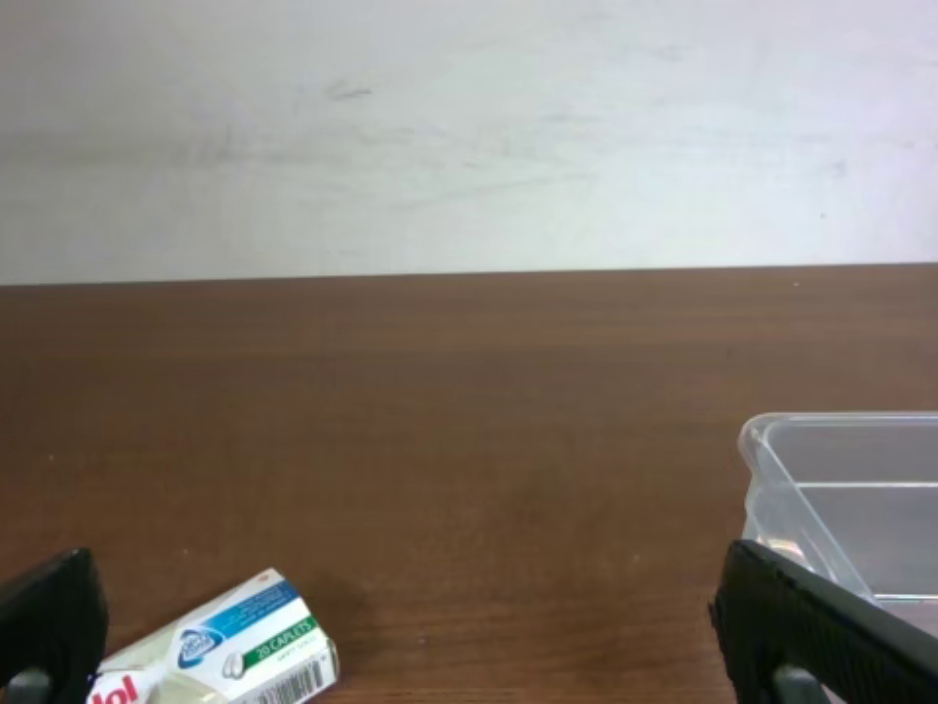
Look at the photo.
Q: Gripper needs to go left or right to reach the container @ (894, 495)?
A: Right
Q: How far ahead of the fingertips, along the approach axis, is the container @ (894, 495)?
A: 140 mm
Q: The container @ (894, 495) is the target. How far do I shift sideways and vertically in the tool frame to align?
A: Right 200 mm; down 97 mm
